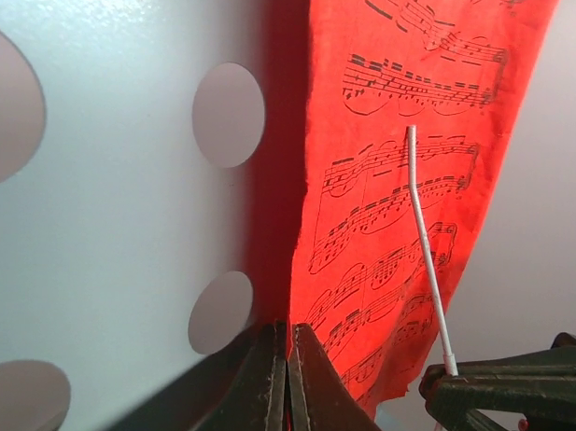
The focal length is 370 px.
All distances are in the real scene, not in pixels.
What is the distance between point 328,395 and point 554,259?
515mm

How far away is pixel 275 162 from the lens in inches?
3.81

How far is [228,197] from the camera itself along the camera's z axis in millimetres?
88

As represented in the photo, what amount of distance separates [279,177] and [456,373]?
0.128m

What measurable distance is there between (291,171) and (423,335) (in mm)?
166

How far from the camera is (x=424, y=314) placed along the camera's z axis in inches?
8.58

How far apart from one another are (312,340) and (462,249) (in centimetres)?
17.6

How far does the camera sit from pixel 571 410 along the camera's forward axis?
14.0 cm

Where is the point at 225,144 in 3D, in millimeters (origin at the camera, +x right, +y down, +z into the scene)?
(-14, -16, 83)

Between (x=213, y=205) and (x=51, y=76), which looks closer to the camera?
(x=51, y=76)

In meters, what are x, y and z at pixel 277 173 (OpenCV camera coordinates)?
(-0.003, -0.011, 0.098)

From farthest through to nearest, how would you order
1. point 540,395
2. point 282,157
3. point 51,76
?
point 540,395
point 282,157
point 51,76

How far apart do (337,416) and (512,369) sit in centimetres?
14.9

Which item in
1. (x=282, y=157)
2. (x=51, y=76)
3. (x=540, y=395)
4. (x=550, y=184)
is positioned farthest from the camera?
(x=550, y=184)

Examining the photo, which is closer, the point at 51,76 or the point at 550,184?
the point at 51,76

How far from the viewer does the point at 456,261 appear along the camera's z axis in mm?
225

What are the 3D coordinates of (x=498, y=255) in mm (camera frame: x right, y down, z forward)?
(284, 53, 491)

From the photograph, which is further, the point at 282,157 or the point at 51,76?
the point at 282,157

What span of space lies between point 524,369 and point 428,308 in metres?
0.063

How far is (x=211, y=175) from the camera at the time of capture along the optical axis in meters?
0.082

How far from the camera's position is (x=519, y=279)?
0.482 meters

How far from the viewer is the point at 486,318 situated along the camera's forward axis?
515 mm

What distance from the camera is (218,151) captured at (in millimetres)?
82
